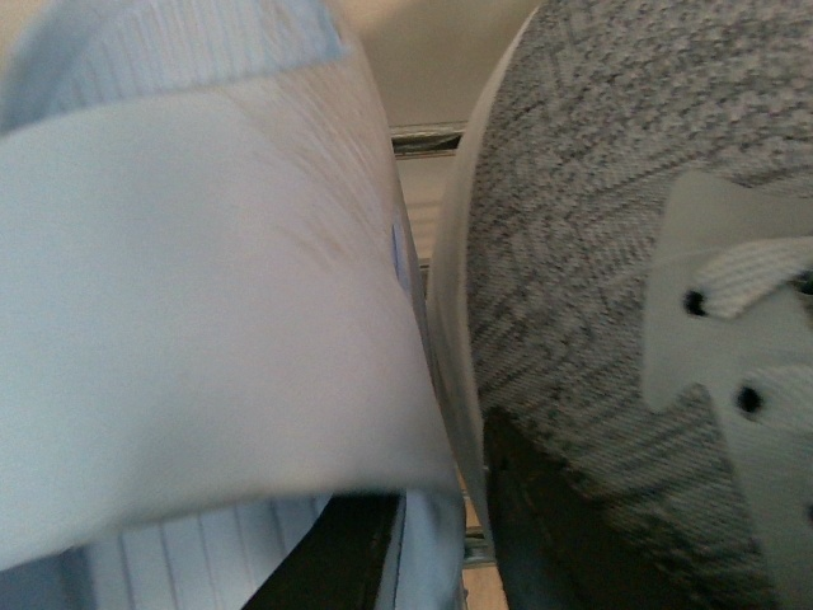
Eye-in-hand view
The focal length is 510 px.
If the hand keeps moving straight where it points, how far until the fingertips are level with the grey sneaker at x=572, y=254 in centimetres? 1.1
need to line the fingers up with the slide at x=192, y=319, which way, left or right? left
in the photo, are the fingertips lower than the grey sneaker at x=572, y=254 yes
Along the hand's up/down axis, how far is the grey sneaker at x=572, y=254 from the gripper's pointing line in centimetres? up 3.2
